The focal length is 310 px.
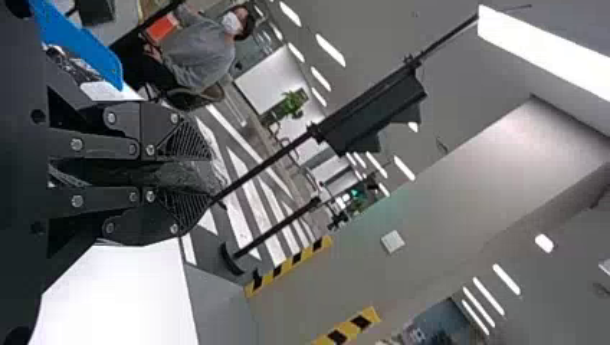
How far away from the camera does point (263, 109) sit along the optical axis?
989.6 cm

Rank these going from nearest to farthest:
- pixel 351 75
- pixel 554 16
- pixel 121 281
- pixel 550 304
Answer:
pixel 121 281 → pixel 554 16 → pixel 550 304 → pixel 351 75

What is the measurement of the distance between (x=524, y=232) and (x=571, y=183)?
1.483ft

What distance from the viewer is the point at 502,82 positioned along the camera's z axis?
2.580 metres

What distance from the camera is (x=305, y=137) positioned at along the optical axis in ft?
6.663

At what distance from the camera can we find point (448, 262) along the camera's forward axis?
6.542 feet

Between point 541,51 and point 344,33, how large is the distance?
12.616ft

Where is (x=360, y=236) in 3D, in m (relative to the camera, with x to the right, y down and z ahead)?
(0.376, 0.488, 2.330)

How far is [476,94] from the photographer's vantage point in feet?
9.878

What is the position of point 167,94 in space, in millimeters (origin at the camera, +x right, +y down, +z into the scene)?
(-923, -501, 2020)

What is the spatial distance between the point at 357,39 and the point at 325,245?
3812 mm

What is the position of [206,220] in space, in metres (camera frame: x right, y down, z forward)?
(-0.870, 0.418, 2.625)

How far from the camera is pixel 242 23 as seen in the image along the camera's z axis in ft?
6.946

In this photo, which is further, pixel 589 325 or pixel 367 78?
pixel 367 78

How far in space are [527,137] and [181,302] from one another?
8.217 feet

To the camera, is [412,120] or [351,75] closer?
[412,120]

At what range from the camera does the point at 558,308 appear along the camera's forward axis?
425.1 centimetres

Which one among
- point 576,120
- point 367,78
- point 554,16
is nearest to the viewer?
point 554,16

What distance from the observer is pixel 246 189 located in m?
4.425

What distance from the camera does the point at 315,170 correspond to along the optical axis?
11.369 metres

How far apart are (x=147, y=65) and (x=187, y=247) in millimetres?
1189

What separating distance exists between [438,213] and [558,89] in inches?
46.36

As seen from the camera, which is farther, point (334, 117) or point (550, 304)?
point (550, 304)
